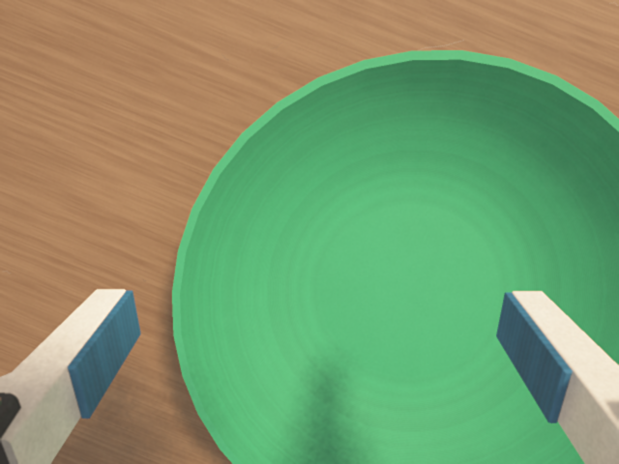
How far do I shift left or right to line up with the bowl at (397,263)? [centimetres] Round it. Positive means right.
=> 4
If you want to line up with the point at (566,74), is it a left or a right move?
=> right
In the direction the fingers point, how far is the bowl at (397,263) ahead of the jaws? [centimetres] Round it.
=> 9
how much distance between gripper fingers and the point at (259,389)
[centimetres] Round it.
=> 10
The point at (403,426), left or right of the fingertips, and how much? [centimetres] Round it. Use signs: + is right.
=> 4
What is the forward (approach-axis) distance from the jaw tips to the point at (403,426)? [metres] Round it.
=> 0.06
